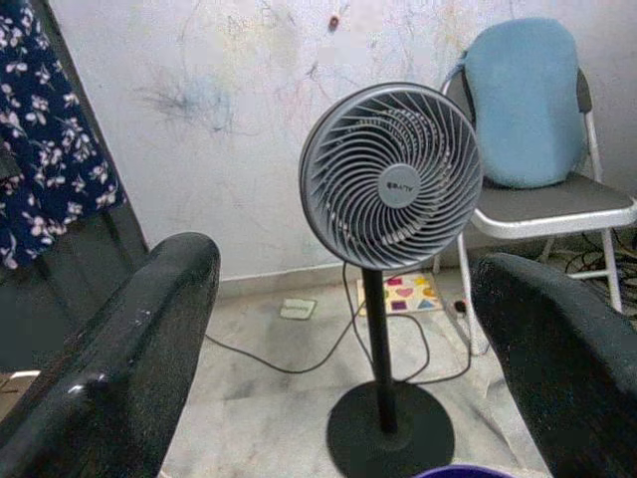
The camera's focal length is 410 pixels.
* **the point at (204, 454) depth (from camera):** 0.947 metres
* **real distance the point at (206, 108) to the point at (257, 309):** 0.659 metres
* **the point at (257, 309) or the point at (143, 62) farther away:** the point at (257, 309)
